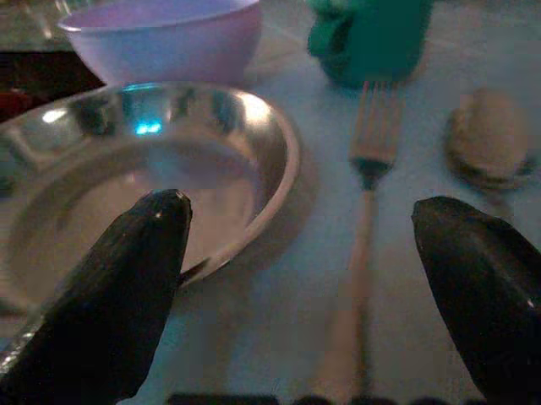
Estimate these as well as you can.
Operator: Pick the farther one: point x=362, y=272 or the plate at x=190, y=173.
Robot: the plate at x=190, y=173
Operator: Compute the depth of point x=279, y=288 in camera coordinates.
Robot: approx. 11.7 cm
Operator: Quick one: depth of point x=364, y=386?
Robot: approx. 9.0 cm
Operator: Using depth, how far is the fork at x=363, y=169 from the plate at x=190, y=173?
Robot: approx. 8.7 cm
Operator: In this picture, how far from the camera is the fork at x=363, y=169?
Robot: approx. 16.4 cm
